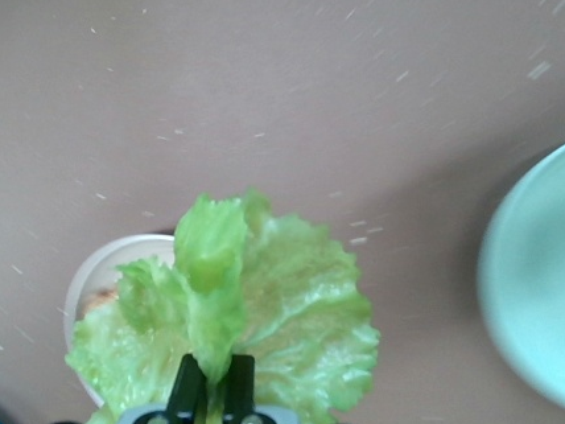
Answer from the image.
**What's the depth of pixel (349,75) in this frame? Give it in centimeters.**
approximately 35.4 cm

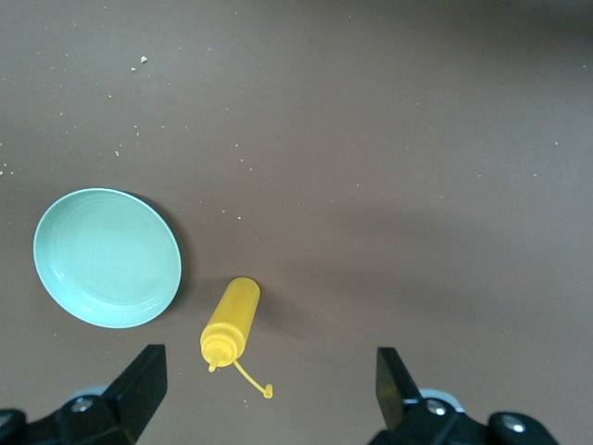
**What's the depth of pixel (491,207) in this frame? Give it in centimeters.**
approximately 46.5 cm

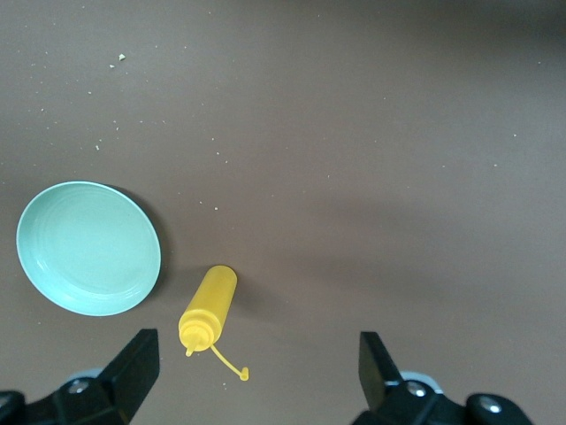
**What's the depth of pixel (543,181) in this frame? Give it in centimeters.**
approximately 46.2 cm

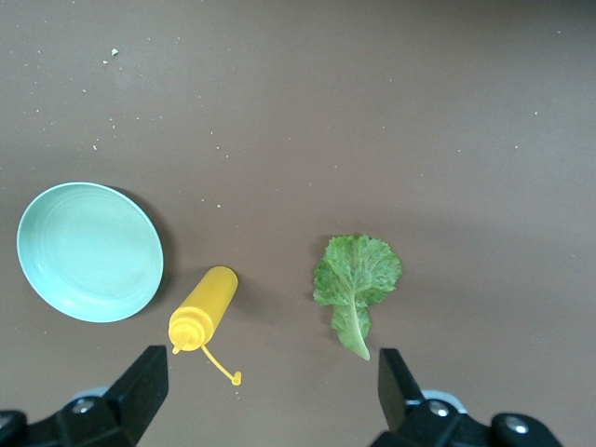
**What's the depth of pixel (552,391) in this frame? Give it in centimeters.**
approximately 52.6 cm

